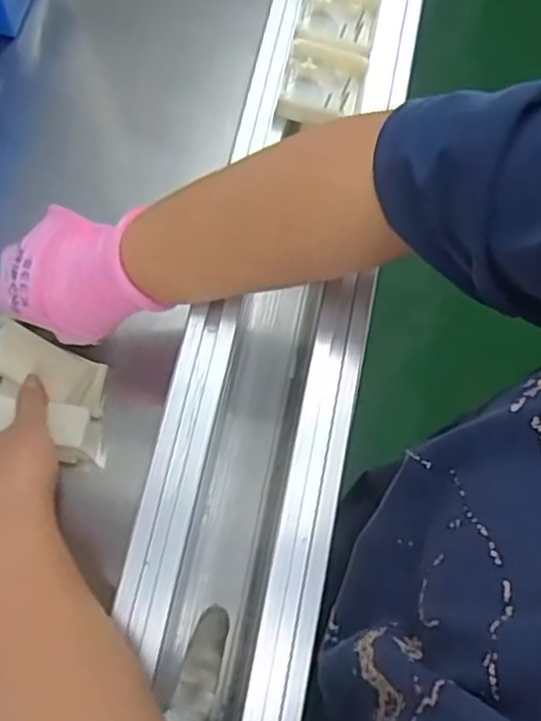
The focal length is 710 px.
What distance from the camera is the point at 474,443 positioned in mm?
271

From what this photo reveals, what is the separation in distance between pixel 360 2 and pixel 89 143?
0.26 metres

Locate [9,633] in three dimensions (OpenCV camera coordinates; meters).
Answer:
(-0.113, 0.118, 0.310)

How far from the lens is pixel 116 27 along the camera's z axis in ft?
2.09

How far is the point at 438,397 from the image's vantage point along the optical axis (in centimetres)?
125.2

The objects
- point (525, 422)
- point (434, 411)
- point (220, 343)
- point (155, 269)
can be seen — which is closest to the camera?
point (525, 422)

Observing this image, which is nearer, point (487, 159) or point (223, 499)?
point (487, 159)

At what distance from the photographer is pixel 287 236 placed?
350mm

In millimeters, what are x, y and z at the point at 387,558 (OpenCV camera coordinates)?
(51, 87, 318)

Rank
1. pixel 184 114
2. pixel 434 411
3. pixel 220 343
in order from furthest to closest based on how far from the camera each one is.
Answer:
1. pixel 434 411
2. pixel 184 114
3. pixel 220 343

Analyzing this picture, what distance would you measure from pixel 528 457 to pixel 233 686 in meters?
0.30

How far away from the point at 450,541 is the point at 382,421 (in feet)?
3.36

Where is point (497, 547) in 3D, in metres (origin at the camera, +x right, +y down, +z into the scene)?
(0.077, 0.064, 0.248)

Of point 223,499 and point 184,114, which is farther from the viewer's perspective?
point 184,114

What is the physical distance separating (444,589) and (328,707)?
9.8cm

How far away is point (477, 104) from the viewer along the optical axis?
295 mm

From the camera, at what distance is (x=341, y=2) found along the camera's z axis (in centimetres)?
47.6

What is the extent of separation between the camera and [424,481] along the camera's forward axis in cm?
29.9

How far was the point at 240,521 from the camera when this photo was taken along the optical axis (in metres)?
0.50

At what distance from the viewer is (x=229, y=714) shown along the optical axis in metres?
0.45

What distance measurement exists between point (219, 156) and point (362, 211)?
0.975ft

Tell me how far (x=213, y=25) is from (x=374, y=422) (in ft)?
2.65

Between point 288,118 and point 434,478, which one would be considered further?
point 288,118
